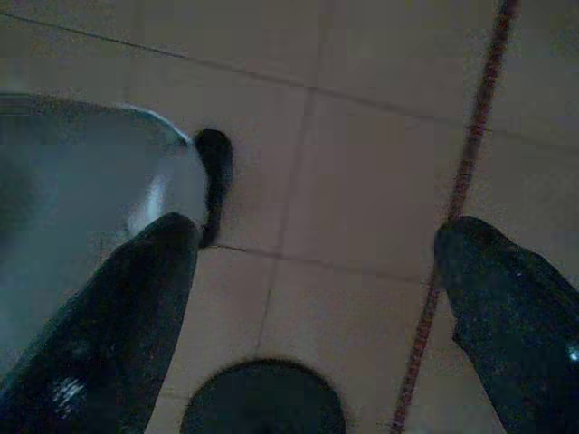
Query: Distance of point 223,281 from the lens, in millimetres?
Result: It's about 662 millimetres away.
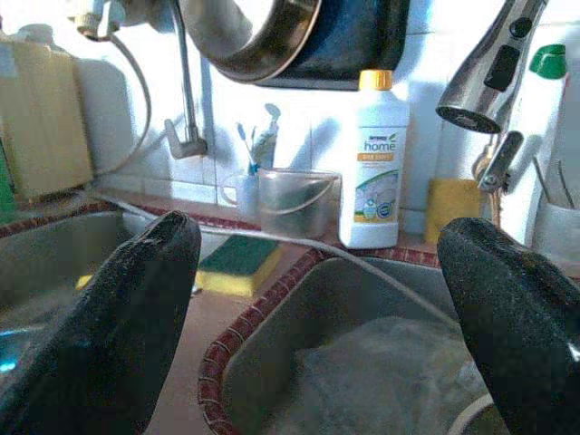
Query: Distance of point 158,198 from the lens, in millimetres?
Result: It's about 738 millimetres away.
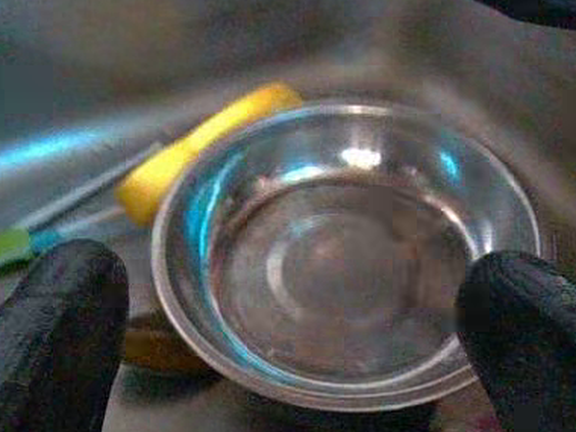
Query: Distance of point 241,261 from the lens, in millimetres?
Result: It's about 252 millimetres away.
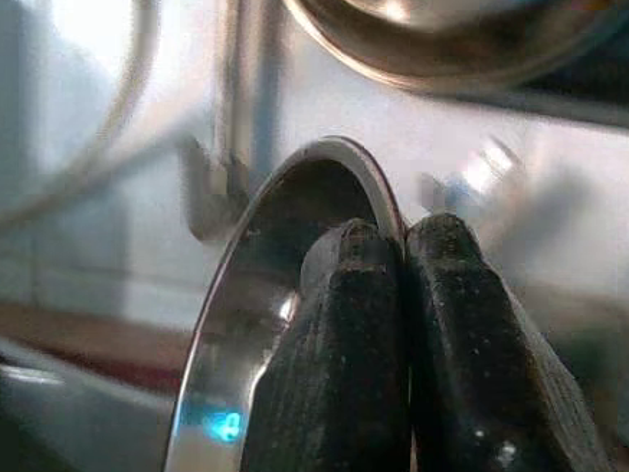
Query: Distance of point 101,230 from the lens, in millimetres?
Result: It's about 472 millimetres away.
